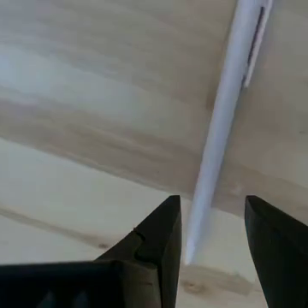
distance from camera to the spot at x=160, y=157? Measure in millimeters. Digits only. 138
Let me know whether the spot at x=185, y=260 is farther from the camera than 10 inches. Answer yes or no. no
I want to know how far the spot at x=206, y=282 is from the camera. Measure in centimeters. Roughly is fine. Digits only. 15
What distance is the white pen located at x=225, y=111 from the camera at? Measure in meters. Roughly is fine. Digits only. 0.12
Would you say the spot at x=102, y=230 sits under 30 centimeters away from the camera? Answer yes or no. yes
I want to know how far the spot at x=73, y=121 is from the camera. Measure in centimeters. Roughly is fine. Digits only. 14
